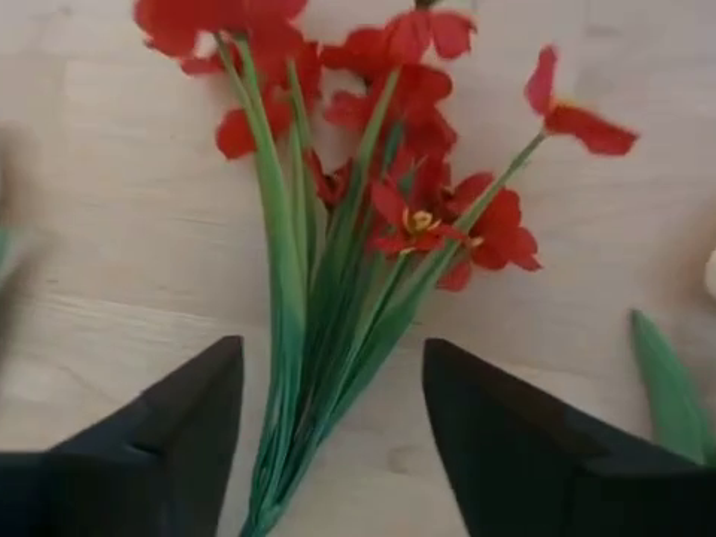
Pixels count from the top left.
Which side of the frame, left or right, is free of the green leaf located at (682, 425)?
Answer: Left.
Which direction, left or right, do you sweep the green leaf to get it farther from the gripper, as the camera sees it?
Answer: Right.
